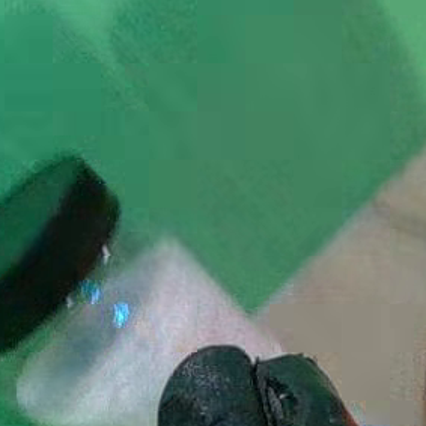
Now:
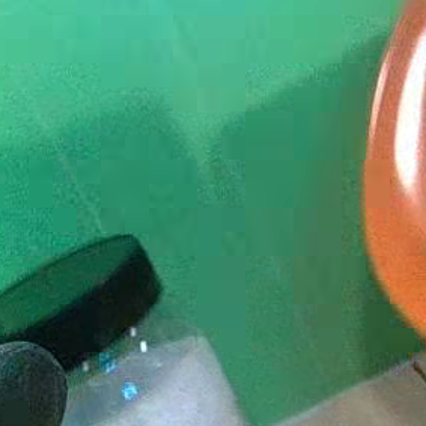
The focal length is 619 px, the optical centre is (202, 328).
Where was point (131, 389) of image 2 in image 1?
[123, 309]
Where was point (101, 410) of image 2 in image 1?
[98, 341]
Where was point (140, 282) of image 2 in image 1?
[98, 200]
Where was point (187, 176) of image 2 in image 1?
[100, 77]
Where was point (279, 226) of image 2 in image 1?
[209, 103]
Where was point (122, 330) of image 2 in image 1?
[99, 246]
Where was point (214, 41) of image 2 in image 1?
out of view
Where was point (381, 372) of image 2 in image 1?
[348, 223]
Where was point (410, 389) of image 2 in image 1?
[381, 228]
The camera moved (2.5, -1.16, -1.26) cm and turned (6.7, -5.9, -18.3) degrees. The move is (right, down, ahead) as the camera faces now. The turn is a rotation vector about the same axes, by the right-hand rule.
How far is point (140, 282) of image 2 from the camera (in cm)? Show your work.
In image 1: (98, 200)
Lens distortion: small
Without the rotation = (98, 200) rotated by (-6.7, 5.9, 18.3) degrees = (196, 258)
Shift in x = 196 − 140 = 56 px
Pixels from centre = 196 − 202 = -6 px
Depth = (focal length × move right − pixels from centre × move ahead) / shift = (619 × 2.5 − (-6) × (-1.26)) / 56 = (1547.5 − 7.56) / 56 = 1539.94 / 56 = 27.5 cm
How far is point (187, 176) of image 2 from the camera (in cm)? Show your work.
In image 1: (100, 77)
Lens distortion: small
Without the rotation = (100, 77) rotated by (-6.7, 5.9, 18.3) degrees = (235, 149)
Shift in x = 235 − 187 = 48 px
Pixels from centre = 235 − 202 = 33 px
Depth = (focal length × move right − pixels from centre × move ahead) / shift = (619 × 2.5 − 33 × (-1.26)) / 48 = (1547.5 − (-41.58)) / 48 = 1589.08 / 48 = 33.1 cm
